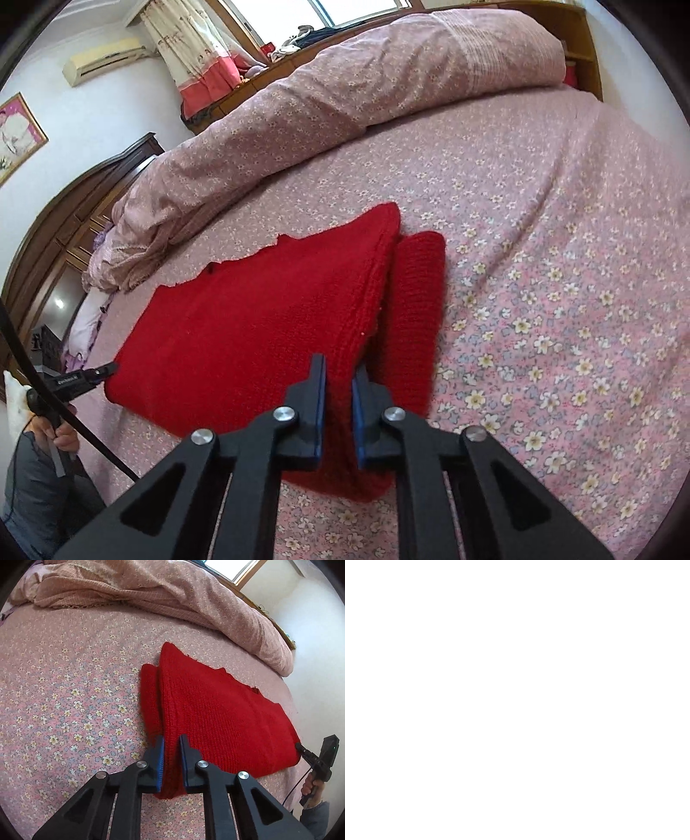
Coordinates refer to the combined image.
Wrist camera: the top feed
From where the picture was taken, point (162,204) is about 45.9 cm away.
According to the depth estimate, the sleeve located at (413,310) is 14.8 cm from the camera.
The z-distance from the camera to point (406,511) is 4.6 cm.
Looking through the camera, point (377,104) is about 33.7 cm away.
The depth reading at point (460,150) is 25.3 cm.
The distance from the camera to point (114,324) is 58.1 cm.
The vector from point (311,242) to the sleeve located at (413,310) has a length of 15.0 cm.
